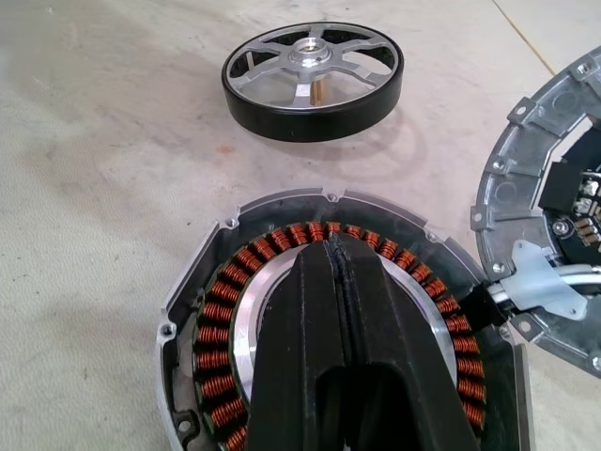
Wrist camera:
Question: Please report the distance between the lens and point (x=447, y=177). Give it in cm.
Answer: 18.2 cm

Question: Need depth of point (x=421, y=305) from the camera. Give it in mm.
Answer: 105 mm

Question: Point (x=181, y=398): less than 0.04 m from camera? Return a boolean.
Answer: false

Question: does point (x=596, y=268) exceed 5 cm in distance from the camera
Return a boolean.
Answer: true

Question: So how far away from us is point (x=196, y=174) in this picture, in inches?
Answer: 6.1 in

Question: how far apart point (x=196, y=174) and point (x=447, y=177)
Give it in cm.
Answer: 12.0 cm

